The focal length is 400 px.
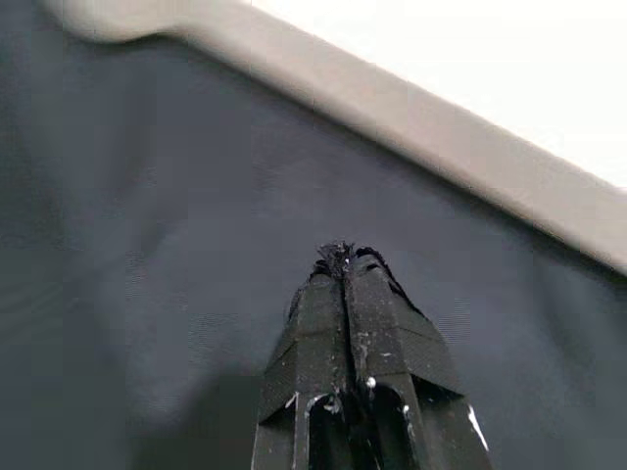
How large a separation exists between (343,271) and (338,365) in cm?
3.1

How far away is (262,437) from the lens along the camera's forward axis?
0.198 feet

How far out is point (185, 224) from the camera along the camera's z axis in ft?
0.496

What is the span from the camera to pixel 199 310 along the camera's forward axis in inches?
5.59

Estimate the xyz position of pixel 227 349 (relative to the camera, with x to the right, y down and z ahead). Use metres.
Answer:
(-0.030, 0.041, 0.138)

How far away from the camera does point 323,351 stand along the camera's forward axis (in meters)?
0.064

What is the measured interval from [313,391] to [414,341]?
1.9cm

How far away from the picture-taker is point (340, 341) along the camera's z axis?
0.065 metres

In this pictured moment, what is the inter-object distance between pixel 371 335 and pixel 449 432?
0.017 meters

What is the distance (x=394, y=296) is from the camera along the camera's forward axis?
0.251 ft

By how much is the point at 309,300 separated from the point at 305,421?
0.100 feet

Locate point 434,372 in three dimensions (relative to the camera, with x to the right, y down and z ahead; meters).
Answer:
(0.018, 0.022, 0.061)

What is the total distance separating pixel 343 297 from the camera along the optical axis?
79 millimetres

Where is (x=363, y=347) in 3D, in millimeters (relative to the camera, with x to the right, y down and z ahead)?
(8, 18, 63)

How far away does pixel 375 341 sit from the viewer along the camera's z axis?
2.51 inches

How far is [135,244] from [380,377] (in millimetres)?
118

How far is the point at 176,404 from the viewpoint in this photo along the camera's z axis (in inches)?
5.09
